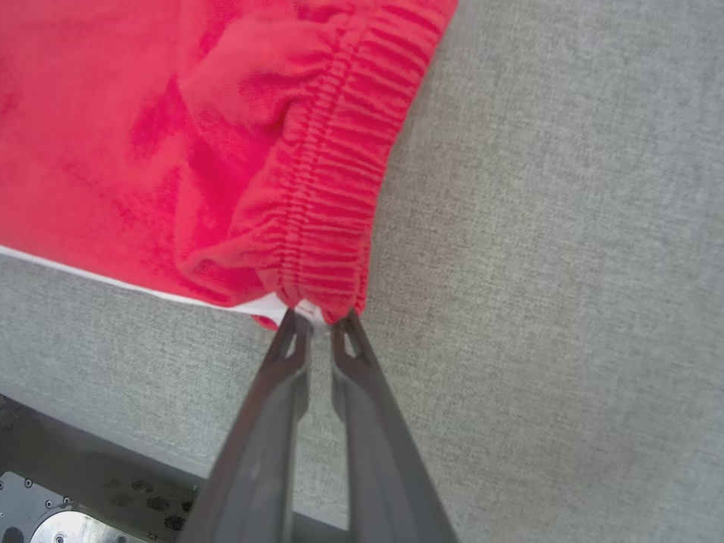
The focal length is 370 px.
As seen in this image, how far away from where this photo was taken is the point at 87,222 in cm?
10.9

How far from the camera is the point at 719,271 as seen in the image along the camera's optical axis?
10.4 cm

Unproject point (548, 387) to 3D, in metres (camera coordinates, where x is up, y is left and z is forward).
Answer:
(-0.031, -0.050, 0.104)

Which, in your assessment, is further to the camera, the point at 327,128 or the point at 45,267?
the point at 45,267

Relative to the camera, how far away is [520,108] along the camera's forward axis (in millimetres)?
105

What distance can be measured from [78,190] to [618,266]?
0.16 metres

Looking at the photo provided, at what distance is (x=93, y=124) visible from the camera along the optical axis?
10.9cm

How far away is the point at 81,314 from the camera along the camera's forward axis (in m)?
0.12

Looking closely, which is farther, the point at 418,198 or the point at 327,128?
the point at 418,198

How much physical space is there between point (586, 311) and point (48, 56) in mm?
182

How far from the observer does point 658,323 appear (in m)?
0.10

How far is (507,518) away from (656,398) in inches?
2.06

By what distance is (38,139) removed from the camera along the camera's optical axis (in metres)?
0.11

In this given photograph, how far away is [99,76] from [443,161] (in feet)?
0.36

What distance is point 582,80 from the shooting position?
105 mm

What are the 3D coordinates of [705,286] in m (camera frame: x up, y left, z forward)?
(-0.004, -0.092, 0.104)

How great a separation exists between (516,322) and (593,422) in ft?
0.11

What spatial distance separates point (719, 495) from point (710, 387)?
0.101 feet

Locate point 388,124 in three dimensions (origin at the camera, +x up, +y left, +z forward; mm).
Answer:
(35, -6, 89)

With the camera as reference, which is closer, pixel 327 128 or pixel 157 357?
pixel 327 128

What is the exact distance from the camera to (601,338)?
0.342ft
